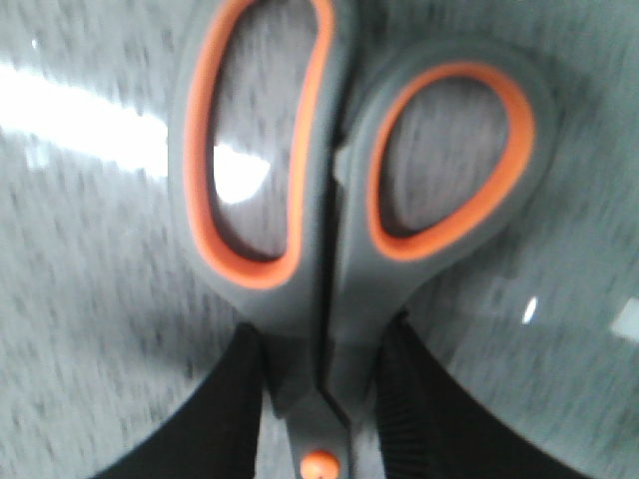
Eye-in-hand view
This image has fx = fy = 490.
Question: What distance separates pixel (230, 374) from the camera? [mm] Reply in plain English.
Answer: 90 millimeters, roughly.

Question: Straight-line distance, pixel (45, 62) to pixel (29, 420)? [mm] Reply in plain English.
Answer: About 93 millimeters.

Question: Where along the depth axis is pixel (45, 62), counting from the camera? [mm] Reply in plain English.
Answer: Somewhere near 106 millimeters.

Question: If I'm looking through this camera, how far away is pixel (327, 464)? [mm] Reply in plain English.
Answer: 123 millimeters or so.

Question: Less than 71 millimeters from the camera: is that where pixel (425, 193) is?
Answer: No

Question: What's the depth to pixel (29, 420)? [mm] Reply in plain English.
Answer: It's about 132 millimeters away.

